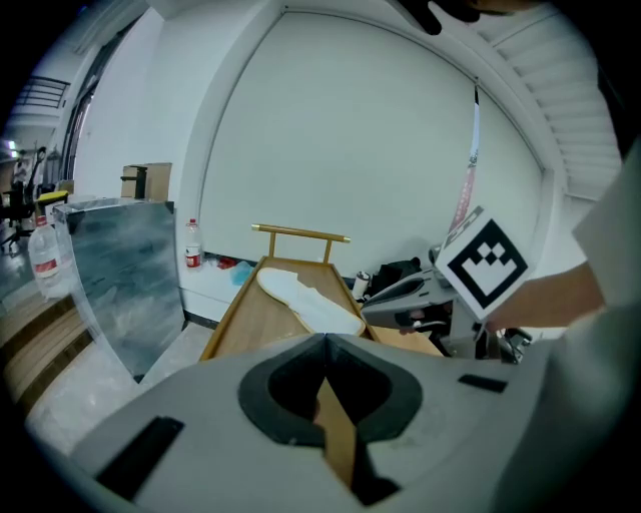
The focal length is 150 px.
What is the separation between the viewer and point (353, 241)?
35.05 inches

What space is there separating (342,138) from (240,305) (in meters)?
0.905

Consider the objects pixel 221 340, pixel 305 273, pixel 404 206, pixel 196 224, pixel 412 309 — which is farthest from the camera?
pixel 404 206

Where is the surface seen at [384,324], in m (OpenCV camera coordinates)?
(0.079, 0.087, 0.174)

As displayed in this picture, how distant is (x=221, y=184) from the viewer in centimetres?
72.1

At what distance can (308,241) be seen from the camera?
0.867m

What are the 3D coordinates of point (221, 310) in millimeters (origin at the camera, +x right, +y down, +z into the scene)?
(-614, 333, 792)

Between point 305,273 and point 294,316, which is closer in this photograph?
point 294,316

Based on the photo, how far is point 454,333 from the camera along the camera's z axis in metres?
0.102

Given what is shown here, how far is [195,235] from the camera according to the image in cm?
71.9

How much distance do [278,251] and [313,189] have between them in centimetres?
40.8

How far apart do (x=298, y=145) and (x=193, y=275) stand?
0.965 meters

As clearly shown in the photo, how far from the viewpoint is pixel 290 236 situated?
849mm

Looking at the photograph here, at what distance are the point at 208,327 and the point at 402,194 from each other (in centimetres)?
152.9

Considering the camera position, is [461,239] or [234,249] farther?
[234,249]

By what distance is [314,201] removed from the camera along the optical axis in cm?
80.1

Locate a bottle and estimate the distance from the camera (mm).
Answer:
(192, 243), 708 mm

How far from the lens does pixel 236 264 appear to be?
951 millimetres

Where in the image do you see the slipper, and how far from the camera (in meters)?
(305, 300), 0.338 meters

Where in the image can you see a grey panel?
(125, 272)
